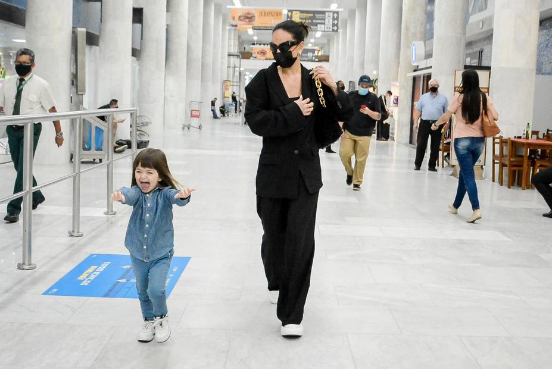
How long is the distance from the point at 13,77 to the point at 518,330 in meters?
5.63

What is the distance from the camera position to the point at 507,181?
1130cm

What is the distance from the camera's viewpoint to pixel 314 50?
190 feet

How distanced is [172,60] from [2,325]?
24664mm

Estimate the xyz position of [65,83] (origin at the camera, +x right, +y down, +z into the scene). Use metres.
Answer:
(-3.87, -1.86, 12.62)

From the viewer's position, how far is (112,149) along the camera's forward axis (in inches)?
288

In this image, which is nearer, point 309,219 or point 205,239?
point 309,219

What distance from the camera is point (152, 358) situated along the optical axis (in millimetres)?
3441

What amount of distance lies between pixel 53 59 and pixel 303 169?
969 centimetres

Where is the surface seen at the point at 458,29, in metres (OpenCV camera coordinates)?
(4.53, -3.84, 16.97)

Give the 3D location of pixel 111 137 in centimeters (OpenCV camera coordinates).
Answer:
(-176, -50, 733)

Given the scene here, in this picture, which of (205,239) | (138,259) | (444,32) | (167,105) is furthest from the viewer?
(167,105)

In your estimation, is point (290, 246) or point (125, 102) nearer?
point (290, 246)

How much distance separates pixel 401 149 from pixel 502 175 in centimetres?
868

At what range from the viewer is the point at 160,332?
364 centimetres

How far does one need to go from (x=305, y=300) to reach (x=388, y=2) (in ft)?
79.0

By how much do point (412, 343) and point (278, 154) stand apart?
127 centimetres

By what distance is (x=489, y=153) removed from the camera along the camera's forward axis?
12516mm

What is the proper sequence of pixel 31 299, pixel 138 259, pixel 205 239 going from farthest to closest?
pixel 205 239 → pixel 31 299 → pixel 138 259

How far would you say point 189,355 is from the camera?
3502mm

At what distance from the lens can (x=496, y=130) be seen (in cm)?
775

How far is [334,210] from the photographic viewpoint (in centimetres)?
829
